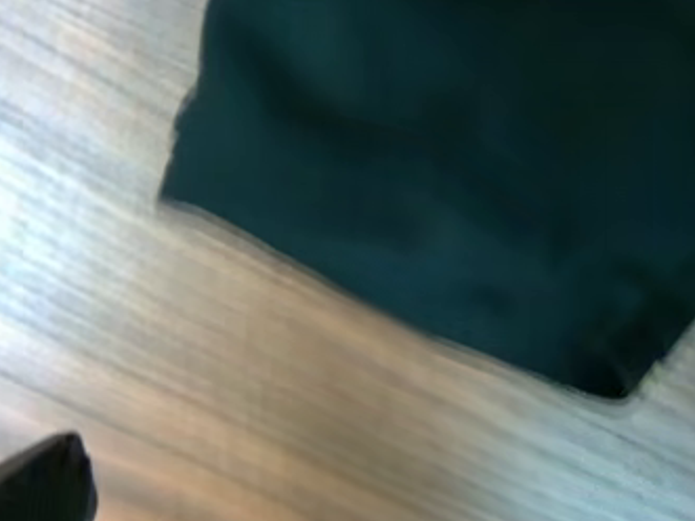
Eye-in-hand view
(1) What distance separates the spot at pixel 240,368 from the camera? Answer in inches.
Solution: Roughly 7.7 inches.
(2) Who is nearer to the camera, the spot at pixel 597,150 or the spot at pixel 82,423?
Solution: The spot at pixel 597,150.
(3) How far does the spot at pixel 601,513 lie from the point of view of this shot? Answer in inches.
Solution: Roughly 8.6 inches.
(4) How far away from the viewer does the spot at pixel 232,120 sit? Answer in inches.
Solution: Roughly 6.6 inches.
(5) Camera distance of the spot at pixel 399,13? Answer in inches.
Solution: Roughly 6.2 inches.
(6) Find out if the spot at pixel 282,28 is farther than 9 inches from the camera
Solution: No.
